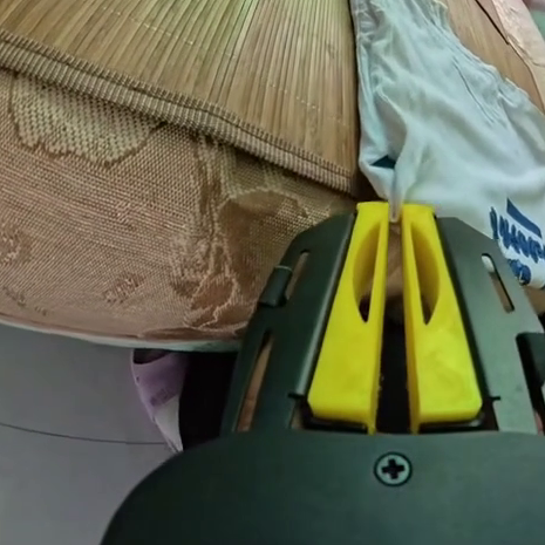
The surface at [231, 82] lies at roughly seventeen centimetres from the camera.
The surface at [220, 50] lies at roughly seventeen centimetres from the camera.
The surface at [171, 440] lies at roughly sixty-seven centimetres from the camera.
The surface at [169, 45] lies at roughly fifteen centimetres from the camera.
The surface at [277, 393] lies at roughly seven centimetres from the camera.
